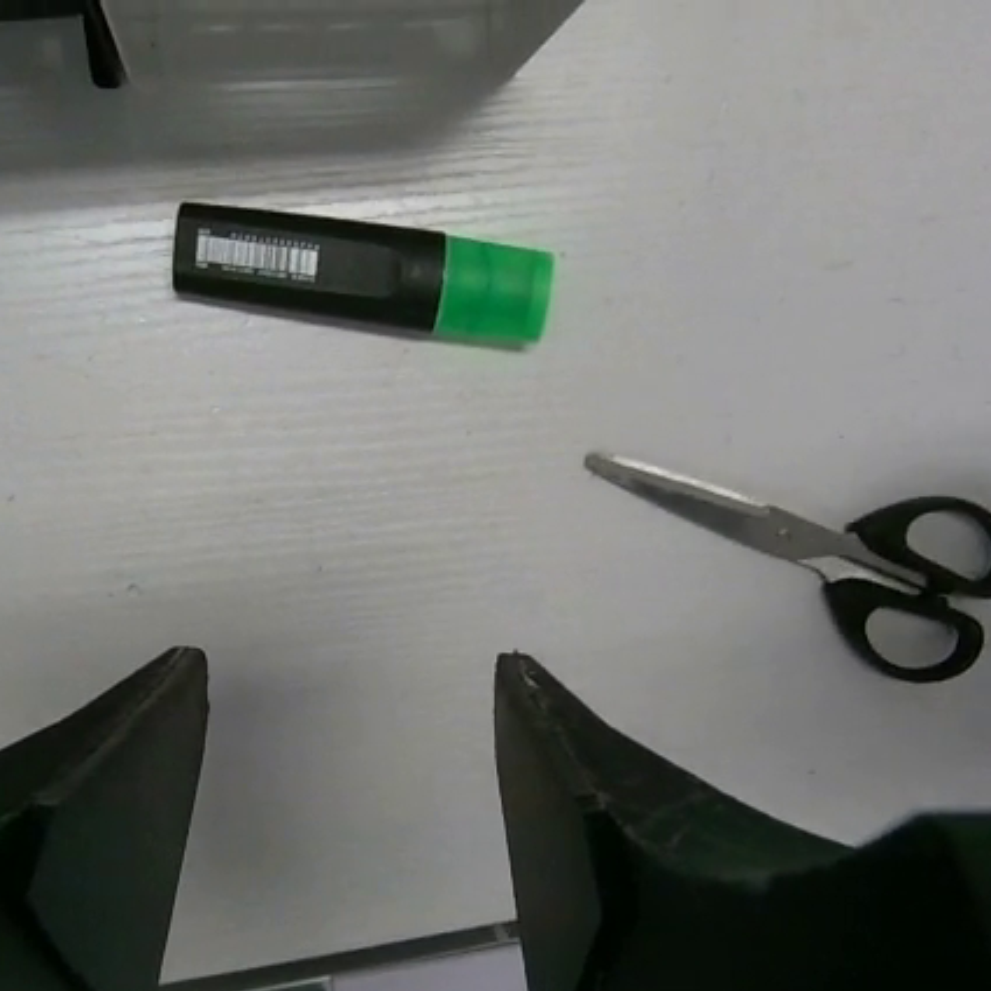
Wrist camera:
Is the green cap at (x=497, y=285) on the gripper's line, within 2.3 cm?
[a] Yes
[b] No
Answer: b
Quick check: fingertips to the green-capped marker at (x=374, y=273), along the approach axis, how far?
[a] 2.9 cm
[b] 6.3 cm
[c] 13.8 cm
Answer: c
Which way is the scissors at (x=870, y=565) from the fingertips, left or right, and how far?
[a] 16.9 cm to the left
[b] 16.9 cm to the right
Answer: b
